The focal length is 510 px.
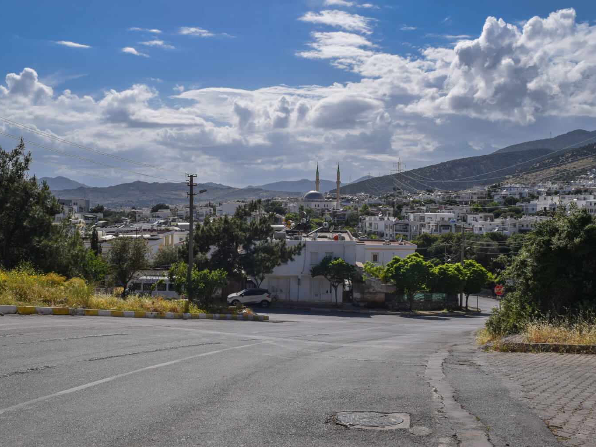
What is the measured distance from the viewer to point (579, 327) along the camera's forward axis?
46.7ft

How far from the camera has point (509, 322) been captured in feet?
57.4

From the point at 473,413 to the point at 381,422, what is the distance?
1.31 meters

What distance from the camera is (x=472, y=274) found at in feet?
162

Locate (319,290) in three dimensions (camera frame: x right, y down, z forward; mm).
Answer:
(2014, 6224, 47450)

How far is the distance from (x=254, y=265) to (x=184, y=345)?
93.6 ft

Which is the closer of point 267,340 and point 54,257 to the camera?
point 267,340

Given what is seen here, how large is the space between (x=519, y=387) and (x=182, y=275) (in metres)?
21.8

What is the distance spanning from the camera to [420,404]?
7255 mm

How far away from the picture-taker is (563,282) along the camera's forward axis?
53.7 ft

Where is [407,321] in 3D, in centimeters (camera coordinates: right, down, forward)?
(764, 686, 3583)

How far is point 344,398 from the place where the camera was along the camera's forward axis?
754 cm

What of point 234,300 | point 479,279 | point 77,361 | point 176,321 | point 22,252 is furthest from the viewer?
point 479,279

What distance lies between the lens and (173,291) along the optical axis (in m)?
39.1

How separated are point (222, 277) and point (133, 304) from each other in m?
5.83

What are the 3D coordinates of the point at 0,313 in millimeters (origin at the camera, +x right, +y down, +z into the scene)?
(-9480, 2876, 16473)

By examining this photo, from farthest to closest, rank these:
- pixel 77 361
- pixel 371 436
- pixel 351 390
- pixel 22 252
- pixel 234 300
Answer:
pixel 234 300 → pixel 22 252 → pixel 77 361 → pixel 351 390 → pixel 371 436

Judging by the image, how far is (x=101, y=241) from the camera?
62.1 meters

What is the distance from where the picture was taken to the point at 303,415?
21.4ft

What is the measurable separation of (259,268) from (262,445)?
118 ft

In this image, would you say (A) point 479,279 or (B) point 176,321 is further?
(A) point 479,279

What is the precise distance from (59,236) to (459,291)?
3433cm

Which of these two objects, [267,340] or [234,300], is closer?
[267,340]
